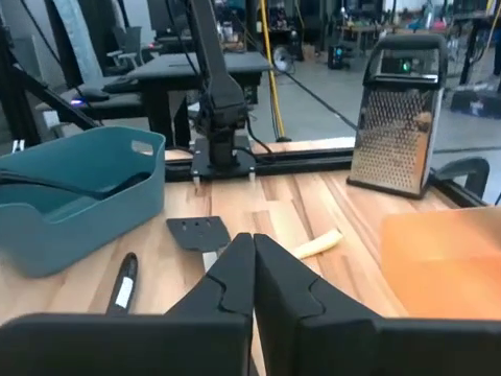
How far does the metal grater at column 402, row 95 lie from the point of view of this shot, in mm? Digits only.
Answer:
516
How long is the metal grater at column 402, row 95 in actual size, in mm? Digits only.
Answer:
243
Find the distance between the metal grater at column 402, row 95 and the black utensil handle at column 126, row 278. Answer in mm. Digits only.
Answer:
475
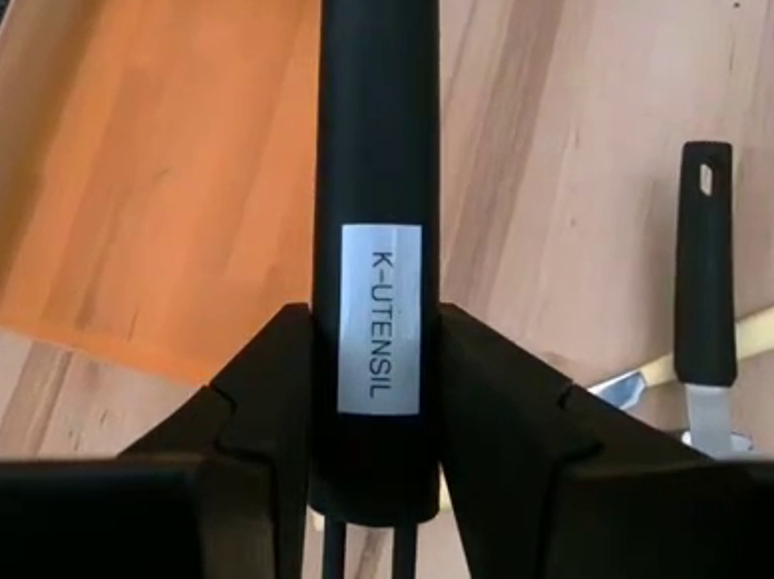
How far does the small silver label at column 381, row 259 lie from the point of view of this shot, in mm? Digits only.
Answer:
95
How long is the small silver label at column 381, row 259 in actual size, in mm? Digits only.
Answer:
27
Find the distance between the small silver label at column 381, row 259 and the orange tray at column 112, row 239. Answer in mm. Digits only.
Answer:
291
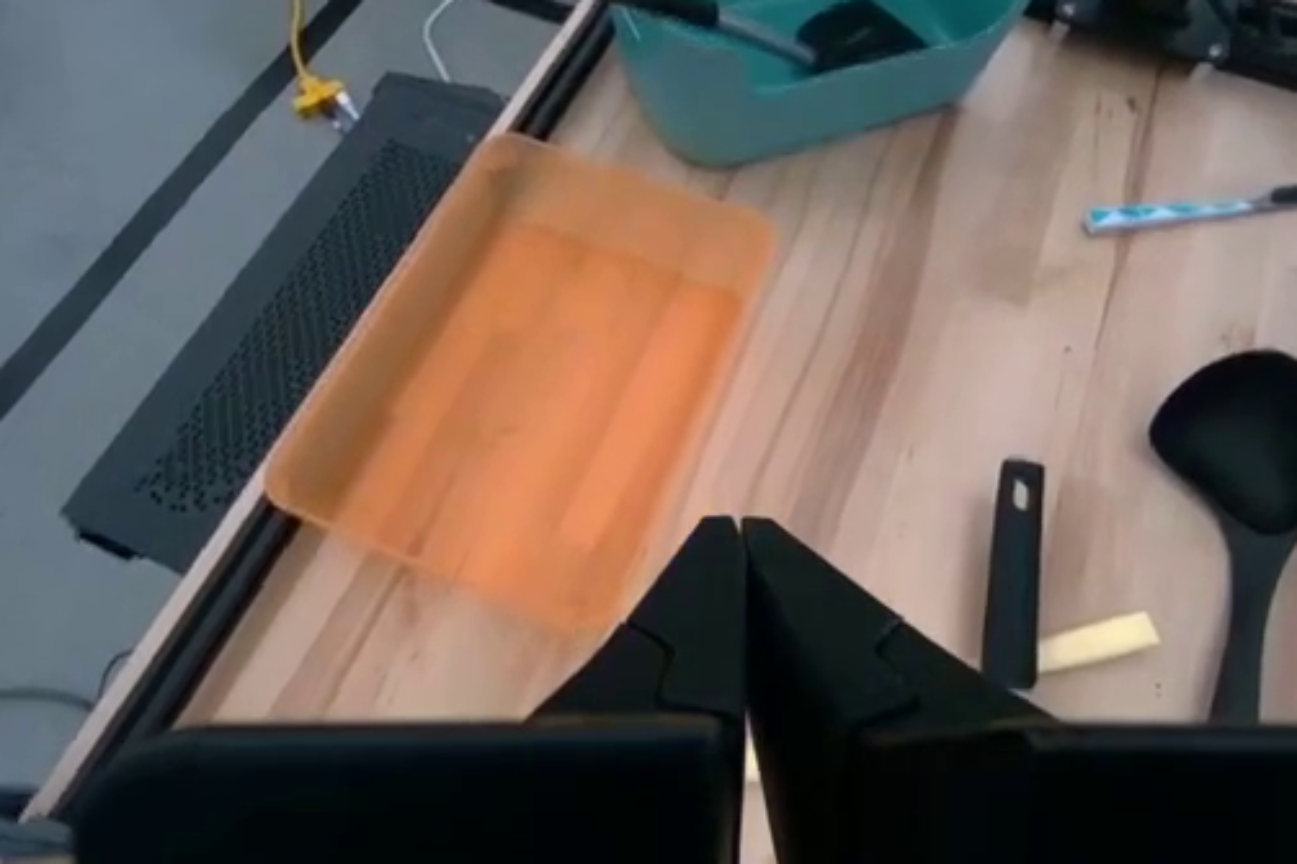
How far does the black utensil at column 1238, row 426 lie from the point of view of this shot, in mm? Digits only.
Answer:
451
Find the distance between the black utensil at column 1238, row 426 and the orange tray at column 483, row 450. Answer in mm. Digits only.
Answer:
419
